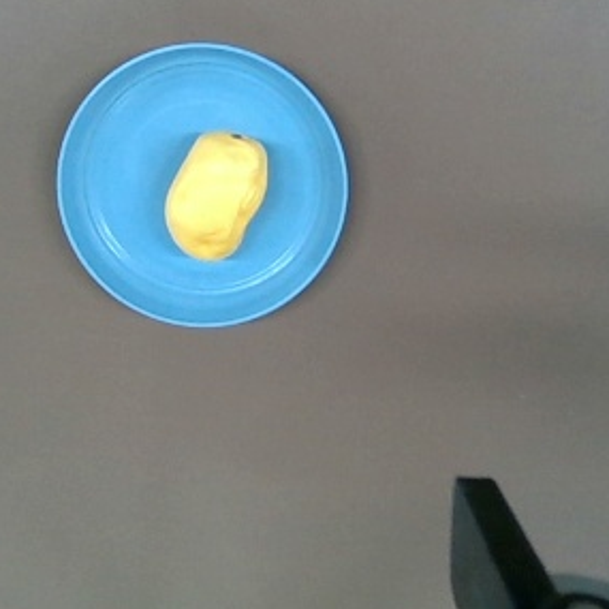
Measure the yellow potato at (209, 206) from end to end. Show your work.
Physical span ≈ 8.8 cm
Endpoints: (186, 254), (244, 137)
Span in the image = √((244 - 186)² + (254 - 137)²) = 131 px
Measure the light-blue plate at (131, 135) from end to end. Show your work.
Physical span ≈ 19.9 cm
Endpoints: (58, 184), (347, 184)
Span in the image = 347 - 58 = 289 px
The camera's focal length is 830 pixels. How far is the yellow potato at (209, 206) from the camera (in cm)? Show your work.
Distance = focal length · physical span / span in the image = 830 · 8.8 / 131 = 55.8 cm
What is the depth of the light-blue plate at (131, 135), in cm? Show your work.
Distance = focal length · physical span / span in the image = 830 · 19.9 / 289 = 57.2 cm
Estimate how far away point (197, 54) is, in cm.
55.5
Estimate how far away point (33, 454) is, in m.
0.633
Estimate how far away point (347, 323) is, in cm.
60.6
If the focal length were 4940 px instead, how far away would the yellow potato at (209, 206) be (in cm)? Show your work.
Distance = focal length · physical span / span in the image = 4940 · 8.8 / 131 = 331.8 cm
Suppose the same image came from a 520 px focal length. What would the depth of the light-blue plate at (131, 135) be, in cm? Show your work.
Distance = focal length · physical span / span in the image = 520 · 19.9 / 289 = 35.8 cm
